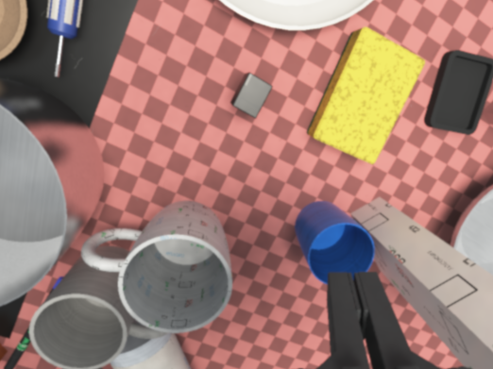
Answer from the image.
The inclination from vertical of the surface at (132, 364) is 87°.
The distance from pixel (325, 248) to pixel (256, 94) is 181 mm.
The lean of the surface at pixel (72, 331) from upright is 0°.
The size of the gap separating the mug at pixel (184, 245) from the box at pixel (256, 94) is 92 mm.
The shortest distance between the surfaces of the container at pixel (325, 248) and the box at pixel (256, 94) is 104 mm.
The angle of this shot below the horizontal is 75°.
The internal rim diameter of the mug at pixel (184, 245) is 75 mm.
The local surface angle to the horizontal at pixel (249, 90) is 0°.
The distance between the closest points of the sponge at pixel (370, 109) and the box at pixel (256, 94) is 53 mm.
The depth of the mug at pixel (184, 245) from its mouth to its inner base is 101 mm.
